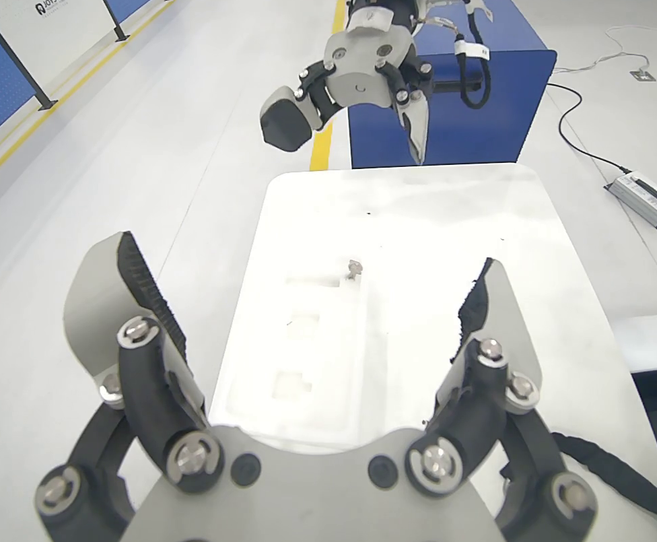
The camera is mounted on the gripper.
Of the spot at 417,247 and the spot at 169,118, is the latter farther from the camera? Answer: Yes
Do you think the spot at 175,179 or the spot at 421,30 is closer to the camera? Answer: The spot at 421,30
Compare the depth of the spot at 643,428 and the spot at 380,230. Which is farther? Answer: The spot at 380,230
